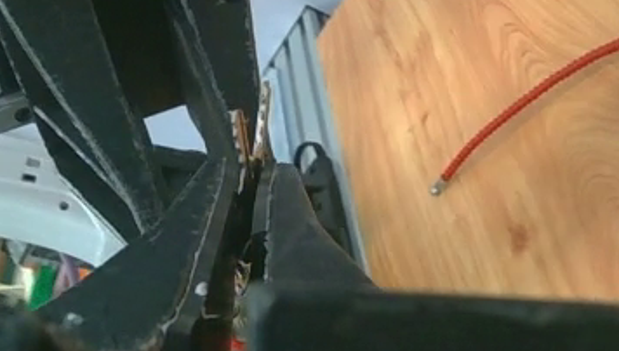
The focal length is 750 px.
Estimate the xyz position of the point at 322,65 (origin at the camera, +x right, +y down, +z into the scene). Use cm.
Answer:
(1.1, -10.0, 66.6)

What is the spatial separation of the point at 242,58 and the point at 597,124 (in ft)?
0.81

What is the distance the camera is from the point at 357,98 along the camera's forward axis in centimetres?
58.7

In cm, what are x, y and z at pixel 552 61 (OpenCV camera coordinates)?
(12.9, -6.1, 40.0)

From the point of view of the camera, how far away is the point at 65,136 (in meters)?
0.19

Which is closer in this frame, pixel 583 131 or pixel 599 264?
pixel 599 264

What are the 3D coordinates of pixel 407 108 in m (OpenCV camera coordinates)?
(0.067, -0.047, 0.515)

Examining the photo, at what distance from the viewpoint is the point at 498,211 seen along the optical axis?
0.40m

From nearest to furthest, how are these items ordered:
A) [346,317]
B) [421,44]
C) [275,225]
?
1. [346,317]
2. [275,225]
3. [421,44]

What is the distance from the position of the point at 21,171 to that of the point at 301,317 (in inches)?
17.15

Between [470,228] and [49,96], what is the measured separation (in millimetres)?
285

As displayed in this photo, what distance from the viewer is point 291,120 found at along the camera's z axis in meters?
0.69

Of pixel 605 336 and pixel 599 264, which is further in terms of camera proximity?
pixel 599 264

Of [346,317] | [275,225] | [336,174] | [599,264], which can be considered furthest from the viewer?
[336,174]

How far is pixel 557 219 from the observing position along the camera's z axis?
36.6cm

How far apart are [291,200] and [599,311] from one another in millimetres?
82

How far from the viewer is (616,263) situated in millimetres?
330

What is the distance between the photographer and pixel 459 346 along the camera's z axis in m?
0.03

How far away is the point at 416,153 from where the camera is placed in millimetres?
490

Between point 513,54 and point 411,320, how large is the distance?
0.42 meters

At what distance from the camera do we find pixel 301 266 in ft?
0.30

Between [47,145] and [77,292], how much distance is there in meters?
0.13
